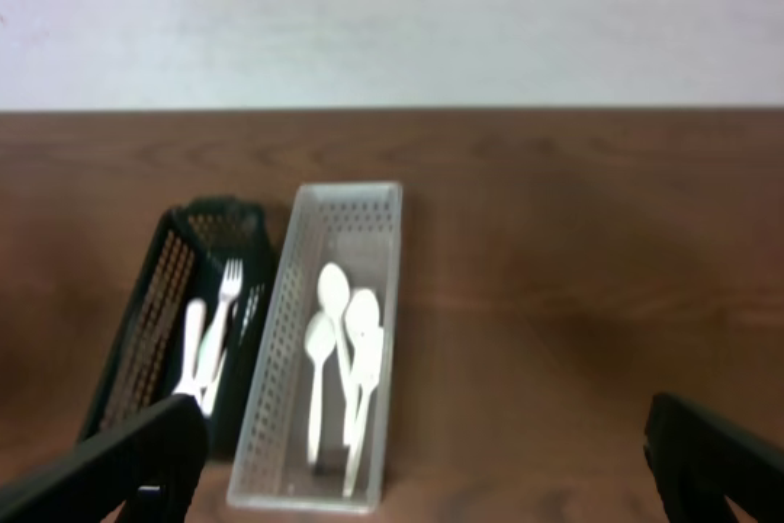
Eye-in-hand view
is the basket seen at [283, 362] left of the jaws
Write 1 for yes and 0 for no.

1

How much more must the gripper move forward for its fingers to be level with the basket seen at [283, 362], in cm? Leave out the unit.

33.6

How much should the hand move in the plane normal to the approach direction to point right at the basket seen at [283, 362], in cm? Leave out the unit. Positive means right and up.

[-14.3, -23.5]

